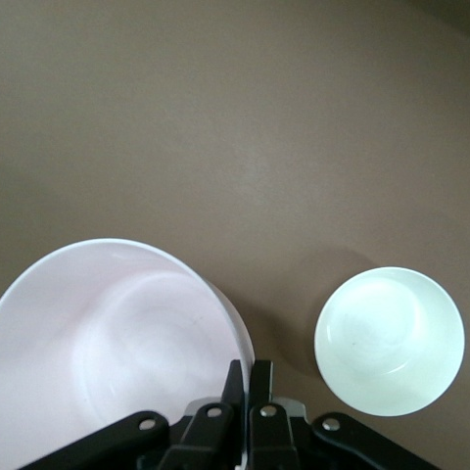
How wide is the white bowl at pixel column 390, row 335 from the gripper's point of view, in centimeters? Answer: 12.3 cm, roughly.
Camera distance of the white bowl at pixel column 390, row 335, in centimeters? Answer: I'd say 33.9 cm.
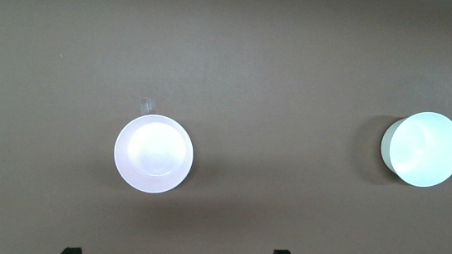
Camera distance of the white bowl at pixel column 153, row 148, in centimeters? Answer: I'd say 52.9 cm.
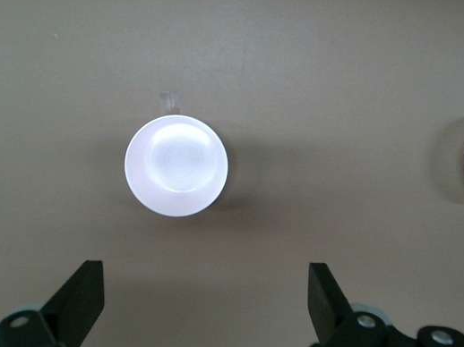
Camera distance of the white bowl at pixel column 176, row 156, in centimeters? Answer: I'd say 44.3 cm.
